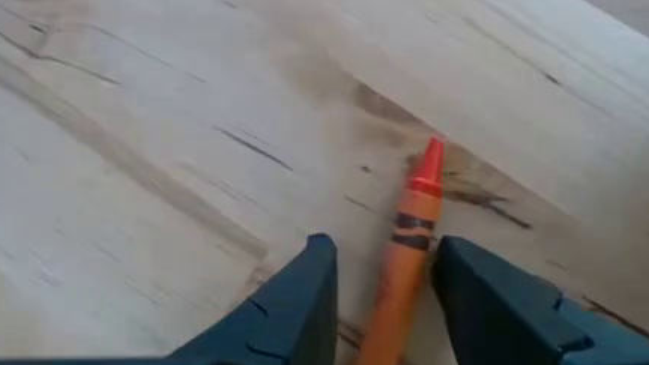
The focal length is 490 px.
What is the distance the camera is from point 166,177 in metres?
0.117

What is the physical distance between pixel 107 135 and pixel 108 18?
0.095ft

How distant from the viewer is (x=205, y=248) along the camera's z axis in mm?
115

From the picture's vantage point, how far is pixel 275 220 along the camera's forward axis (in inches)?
4.43

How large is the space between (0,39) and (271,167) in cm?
7.7

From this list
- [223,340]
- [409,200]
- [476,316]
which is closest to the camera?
[223,340]

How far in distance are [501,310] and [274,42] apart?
0.077 m

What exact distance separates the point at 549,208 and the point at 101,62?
110 millimetres

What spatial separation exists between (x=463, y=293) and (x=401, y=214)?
2.3 centimetres

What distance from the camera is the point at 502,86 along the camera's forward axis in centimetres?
10.7

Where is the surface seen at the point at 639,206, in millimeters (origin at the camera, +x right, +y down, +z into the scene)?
(68, 5, 101)

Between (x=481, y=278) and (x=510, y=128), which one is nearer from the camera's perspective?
(x=481, y=278)

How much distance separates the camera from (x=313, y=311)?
7.1 cm

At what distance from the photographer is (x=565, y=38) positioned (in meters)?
0.105

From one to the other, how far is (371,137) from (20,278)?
0.091 meters

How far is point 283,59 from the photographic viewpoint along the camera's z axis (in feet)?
0.375

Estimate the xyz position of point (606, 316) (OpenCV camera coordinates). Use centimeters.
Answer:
(6.0, 2.9, 10.1)

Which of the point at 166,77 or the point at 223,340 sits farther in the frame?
the point at 166,77

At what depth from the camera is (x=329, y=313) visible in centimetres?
8.6

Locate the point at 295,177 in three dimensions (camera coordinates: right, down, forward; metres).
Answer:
(-0.006, -0.001, 0.112)

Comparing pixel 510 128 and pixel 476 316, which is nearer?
pixel 476 316

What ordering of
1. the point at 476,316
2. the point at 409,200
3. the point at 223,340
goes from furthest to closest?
the point at 409,200 → the point at 476,316 → the point at 223,340

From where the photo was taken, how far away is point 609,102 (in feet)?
0.338
